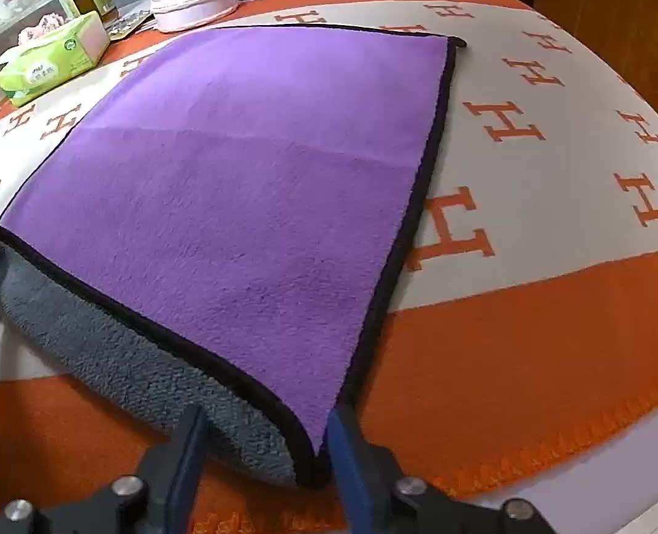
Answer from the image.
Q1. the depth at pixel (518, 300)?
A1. 160 mm

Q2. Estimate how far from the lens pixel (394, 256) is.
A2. 170 mm

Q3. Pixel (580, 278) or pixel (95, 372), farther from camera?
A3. Pixel (580, 278)

